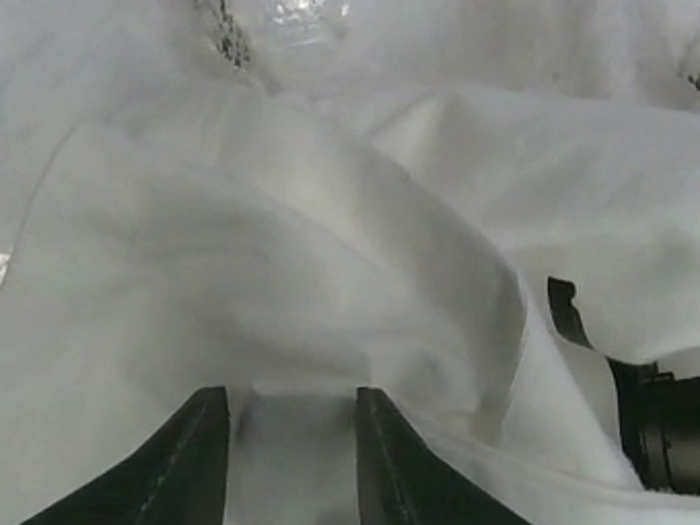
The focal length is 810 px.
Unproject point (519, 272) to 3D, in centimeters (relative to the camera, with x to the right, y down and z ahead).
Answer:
(2.9, 0.2, 13.8)

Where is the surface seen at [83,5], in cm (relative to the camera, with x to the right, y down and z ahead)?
(-5.9, -5.7, 18.0)

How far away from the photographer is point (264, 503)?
0.159m

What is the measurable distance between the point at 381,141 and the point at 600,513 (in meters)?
0.081

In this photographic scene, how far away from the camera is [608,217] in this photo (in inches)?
5.61

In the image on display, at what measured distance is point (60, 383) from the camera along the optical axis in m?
0.167

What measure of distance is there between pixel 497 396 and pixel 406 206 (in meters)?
0.038

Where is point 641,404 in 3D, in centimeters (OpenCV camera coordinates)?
(5.8, 2.8, 16.2)

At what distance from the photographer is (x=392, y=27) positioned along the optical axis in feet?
0.633

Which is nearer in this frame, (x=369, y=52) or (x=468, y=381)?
(x=468, y=381)

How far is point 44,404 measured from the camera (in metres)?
0.167

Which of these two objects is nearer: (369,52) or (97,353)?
(97,353)

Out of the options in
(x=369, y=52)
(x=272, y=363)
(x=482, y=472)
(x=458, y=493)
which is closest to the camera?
(x=458, y=493)

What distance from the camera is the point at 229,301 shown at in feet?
0.496

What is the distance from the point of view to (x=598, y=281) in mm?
148

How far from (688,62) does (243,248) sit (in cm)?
12.9

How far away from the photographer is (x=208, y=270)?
0.152 meters

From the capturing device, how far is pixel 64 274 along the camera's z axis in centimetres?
16.0

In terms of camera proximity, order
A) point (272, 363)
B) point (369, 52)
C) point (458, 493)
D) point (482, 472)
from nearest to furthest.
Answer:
point (458, 493) < point (482, 472) < point (272, 363) < point (369, 52)

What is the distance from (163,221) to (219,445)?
0.154ft

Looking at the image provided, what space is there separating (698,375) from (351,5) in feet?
0.362

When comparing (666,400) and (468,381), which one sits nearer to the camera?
(468,381)

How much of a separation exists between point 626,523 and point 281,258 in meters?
0.073
